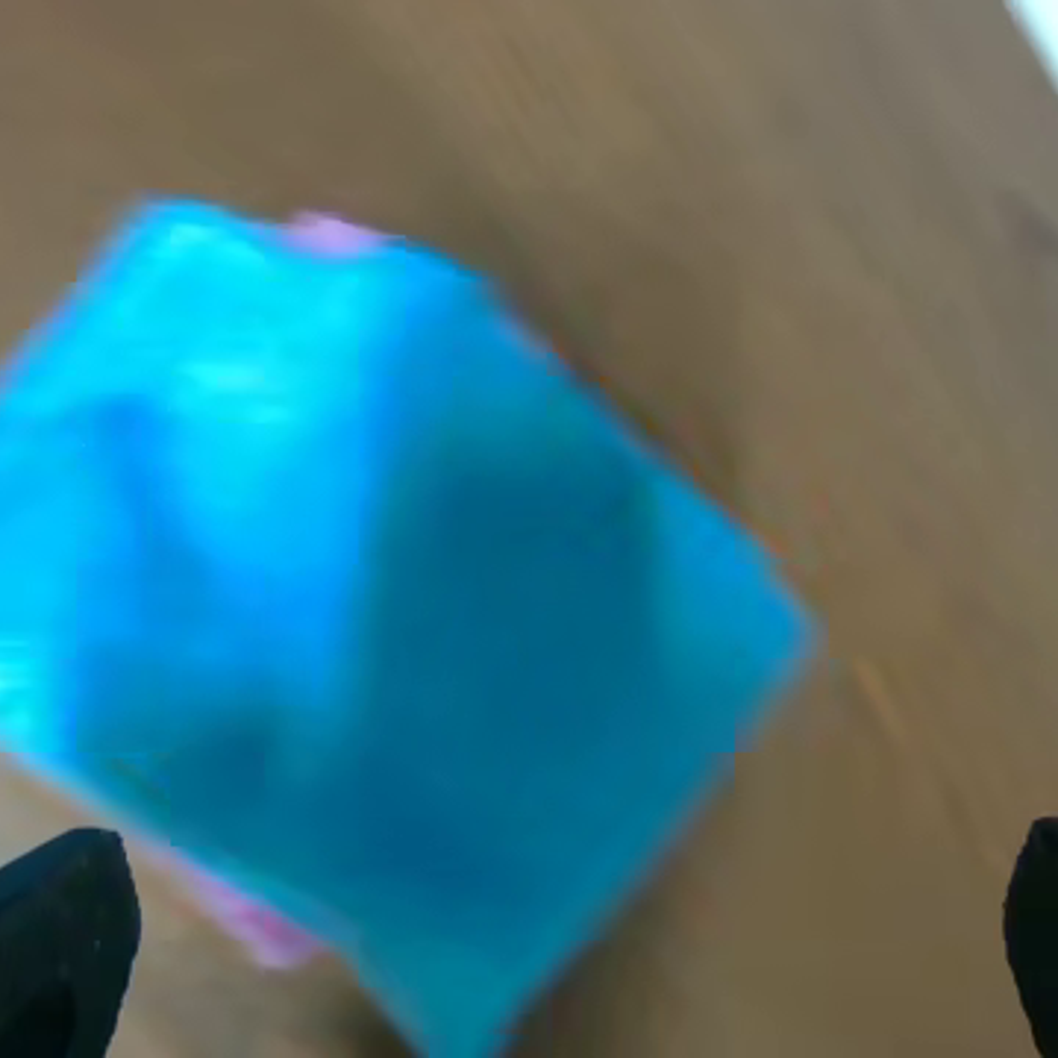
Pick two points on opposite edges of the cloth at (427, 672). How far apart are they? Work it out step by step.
Real size: about 16.0 cm
Opposite edges: (26, 343), (653, 858)
Apparent size = sqrt((653 - 26)^2 + (858 - 343)^2) = 811 px
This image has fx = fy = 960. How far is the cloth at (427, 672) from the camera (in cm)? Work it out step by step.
Distance = focal length * real size / apparent size = 960 * 16.0 / 811 = 18.9 cm
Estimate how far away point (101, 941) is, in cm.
9.0
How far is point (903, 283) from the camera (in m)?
0.409
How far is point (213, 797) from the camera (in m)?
0.171
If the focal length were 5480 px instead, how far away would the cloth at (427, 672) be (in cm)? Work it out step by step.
Distance = focal length * real size / apparent size = 5480 * 16.0 / 811 = 108.1 cm
